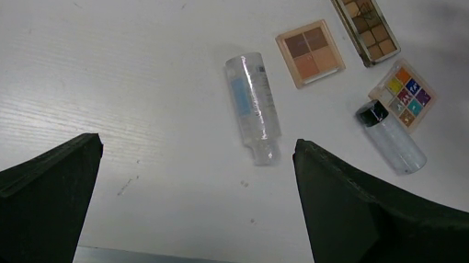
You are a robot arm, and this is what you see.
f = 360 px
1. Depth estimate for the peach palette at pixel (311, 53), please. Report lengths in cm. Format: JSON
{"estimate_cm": 43.4}
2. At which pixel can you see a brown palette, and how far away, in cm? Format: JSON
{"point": [361, 16], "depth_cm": 45.9}
